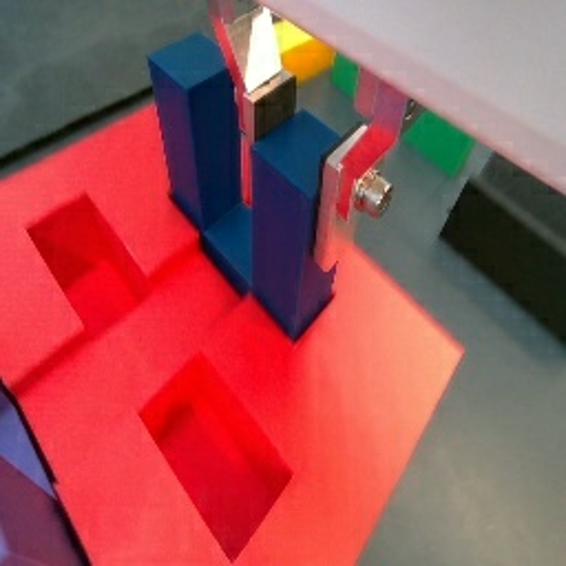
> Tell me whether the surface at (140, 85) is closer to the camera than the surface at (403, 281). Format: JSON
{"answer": false}
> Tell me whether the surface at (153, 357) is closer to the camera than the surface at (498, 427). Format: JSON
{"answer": true}
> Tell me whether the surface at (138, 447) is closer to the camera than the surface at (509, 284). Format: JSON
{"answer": true}
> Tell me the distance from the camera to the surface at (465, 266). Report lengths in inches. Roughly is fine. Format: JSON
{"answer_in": 11}
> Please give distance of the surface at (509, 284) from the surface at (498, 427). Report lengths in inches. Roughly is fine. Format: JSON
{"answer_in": 4}
